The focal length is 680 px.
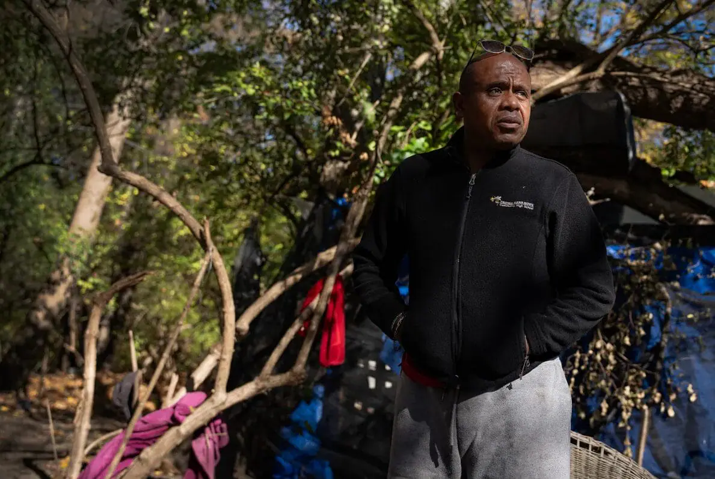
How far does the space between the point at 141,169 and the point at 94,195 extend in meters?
1.66

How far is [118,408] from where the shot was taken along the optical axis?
4.41m

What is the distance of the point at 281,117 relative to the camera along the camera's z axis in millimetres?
6117

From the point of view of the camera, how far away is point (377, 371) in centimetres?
455

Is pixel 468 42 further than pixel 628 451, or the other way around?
pixel 468 42

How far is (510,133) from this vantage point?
209 cm

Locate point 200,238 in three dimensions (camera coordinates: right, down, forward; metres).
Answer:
(-0.98, 0.00, 4.20)

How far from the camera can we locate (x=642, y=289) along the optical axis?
4.37 meters

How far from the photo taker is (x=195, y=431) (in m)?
4.05

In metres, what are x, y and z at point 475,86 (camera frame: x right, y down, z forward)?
(0.38, -0.49, 2.15)

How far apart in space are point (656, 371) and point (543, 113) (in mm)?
2036

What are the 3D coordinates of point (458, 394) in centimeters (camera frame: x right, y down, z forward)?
(30, 46, 201)

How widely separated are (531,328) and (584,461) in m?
1.56

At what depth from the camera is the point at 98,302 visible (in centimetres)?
359

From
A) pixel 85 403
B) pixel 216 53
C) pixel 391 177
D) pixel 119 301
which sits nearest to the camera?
pixel 391 177

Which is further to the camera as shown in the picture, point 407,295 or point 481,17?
point 481,17

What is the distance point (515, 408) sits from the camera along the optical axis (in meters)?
1.97

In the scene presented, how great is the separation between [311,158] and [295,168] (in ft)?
0.82

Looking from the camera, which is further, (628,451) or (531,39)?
(531,39)

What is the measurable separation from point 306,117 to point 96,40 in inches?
103

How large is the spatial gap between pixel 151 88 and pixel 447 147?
666cm

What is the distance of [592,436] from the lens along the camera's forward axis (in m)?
4.25

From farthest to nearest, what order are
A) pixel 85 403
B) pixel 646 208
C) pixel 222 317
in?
pixel 646 208 → pixel 222 317 → pixel 85 403
